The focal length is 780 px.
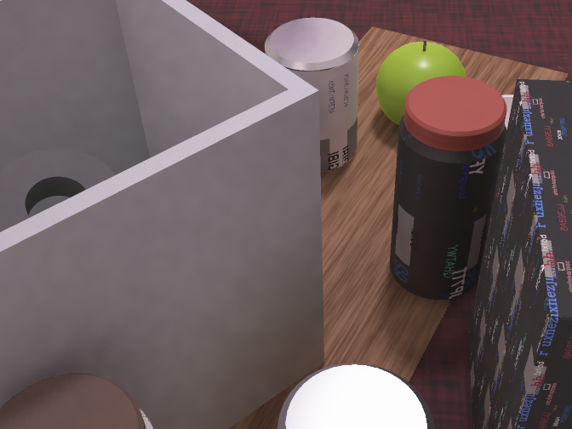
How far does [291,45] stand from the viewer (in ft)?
1.974

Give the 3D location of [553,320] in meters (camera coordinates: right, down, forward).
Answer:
(0.098, 0.039, 0.285)

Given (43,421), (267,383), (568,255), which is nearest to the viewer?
(568,255)

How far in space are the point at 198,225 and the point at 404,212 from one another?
186 mm

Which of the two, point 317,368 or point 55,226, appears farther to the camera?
point 317,368

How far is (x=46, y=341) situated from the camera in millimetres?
345

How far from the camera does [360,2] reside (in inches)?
34.11

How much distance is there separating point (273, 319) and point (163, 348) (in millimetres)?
77

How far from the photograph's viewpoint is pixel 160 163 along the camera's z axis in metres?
0.336

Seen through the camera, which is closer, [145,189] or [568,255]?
[568,255]

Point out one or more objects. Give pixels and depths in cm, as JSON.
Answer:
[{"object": "jar", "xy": [445, 184], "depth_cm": 47.3}]

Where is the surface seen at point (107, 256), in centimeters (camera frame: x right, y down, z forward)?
(-7.8, 1.8, 34.0)

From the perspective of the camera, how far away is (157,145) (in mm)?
557

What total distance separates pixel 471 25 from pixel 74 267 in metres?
0.609

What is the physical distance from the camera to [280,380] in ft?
1.633

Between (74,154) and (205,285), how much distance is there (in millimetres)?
100

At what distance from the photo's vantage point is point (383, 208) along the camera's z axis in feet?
2.053

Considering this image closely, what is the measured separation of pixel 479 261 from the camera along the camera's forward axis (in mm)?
539
